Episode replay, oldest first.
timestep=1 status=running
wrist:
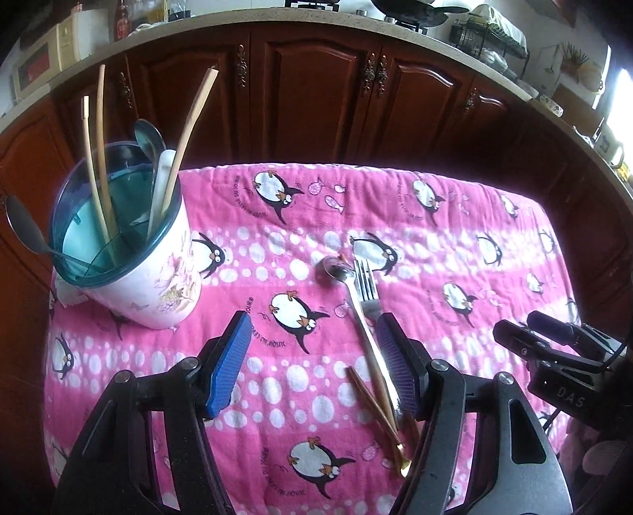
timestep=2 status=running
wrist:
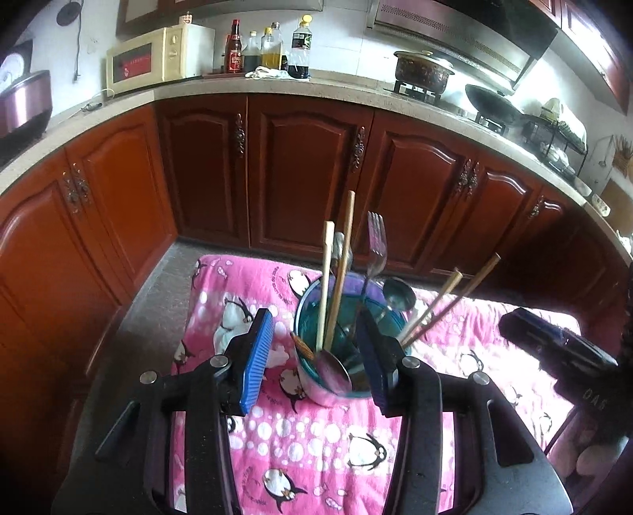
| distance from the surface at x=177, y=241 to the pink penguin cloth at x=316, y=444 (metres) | 1.186 |
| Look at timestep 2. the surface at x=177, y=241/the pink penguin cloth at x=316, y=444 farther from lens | surface at x=177, y=241 |
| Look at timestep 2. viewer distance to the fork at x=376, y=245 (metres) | 0.238 |
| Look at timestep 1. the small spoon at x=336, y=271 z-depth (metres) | 0.257 |
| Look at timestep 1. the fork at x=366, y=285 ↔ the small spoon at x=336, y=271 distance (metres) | 0.035 |
